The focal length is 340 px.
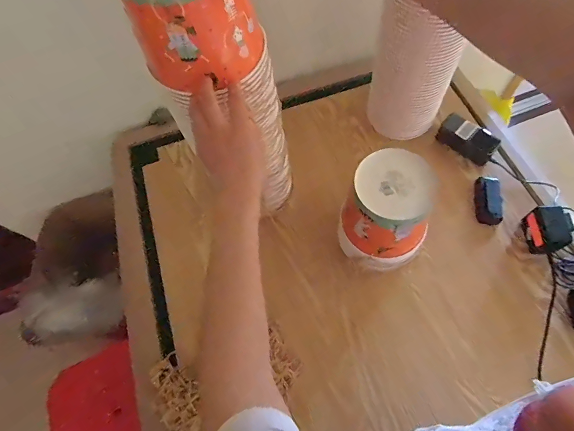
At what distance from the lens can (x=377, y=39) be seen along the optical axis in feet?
2.341

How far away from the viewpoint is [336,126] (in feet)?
2.676

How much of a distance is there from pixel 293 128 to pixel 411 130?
0.921ft

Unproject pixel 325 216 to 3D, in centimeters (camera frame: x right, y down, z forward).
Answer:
(8.3, 0.1, 72.3)

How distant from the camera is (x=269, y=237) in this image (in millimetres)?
707

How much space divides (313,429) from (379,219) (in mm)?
362

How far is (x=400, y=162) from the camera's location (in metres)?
0.548

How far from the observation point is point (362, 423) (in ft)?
1.867

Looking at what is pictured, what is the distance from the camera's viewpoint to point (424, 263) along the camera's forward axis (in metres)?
0.647

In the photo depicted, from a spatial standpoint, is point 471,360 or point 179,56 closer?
point 179,56

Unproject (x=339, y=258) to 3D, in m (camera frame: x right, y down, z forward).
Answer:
(0.108, 0.086, 0.683)

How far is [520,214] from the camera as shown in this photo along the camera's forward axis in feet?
2.212

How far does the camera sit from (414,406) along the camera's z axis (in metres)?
0.568

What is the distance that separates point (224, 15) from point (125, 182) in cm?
56.4

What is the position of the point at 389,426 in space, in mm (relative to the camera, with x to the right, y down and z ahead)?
(173, 352, 561)

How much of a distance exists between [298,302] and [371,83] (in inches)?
20.28

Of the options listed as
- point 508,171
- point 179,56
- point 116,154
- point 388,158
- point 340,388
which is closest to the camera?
point 179,56

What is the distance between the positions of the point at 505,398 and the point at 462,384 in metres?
0.068

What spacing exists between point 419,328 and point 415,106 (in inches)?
18.66

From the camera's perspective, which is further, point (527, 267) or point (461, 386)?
point (527, 267)

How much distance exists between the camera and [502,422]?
0.324m

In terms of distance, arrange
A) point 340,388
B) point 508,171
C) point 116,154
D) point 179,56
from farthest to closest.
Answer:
1. point 116,154
2. point 508,171
3. point 340,388
4. point 179,56
